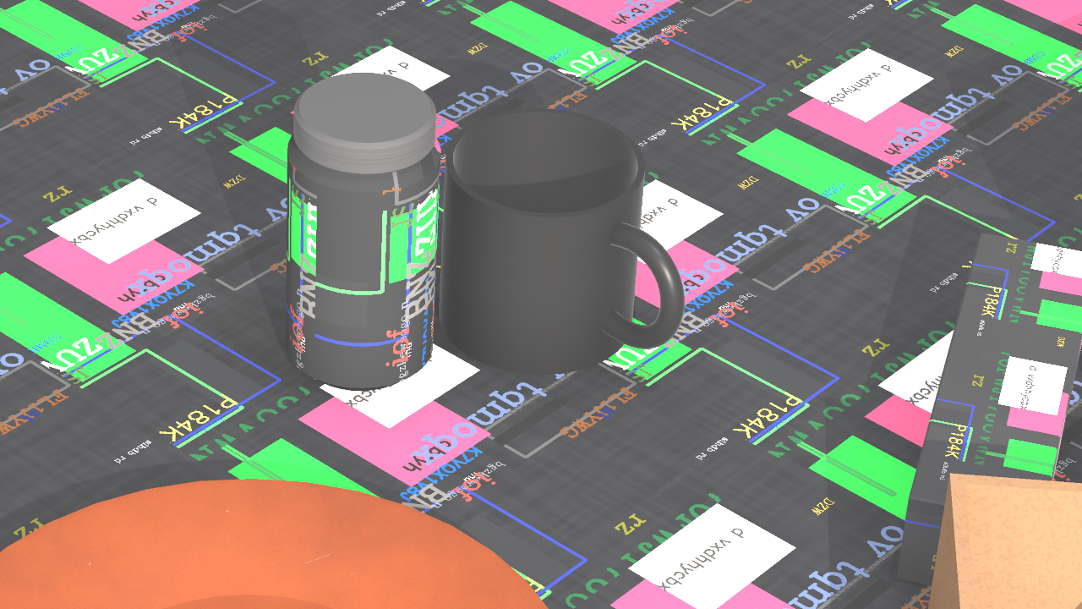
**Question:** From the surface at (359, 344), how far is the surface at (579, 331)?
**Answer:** 0.09 meters

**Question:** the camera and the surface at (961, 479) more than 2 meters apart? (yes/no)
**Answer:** no

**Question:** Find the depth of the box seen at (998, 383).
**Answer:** 1.28 meters

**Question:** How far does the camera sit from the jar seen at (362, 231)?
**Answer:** 1.27 meters

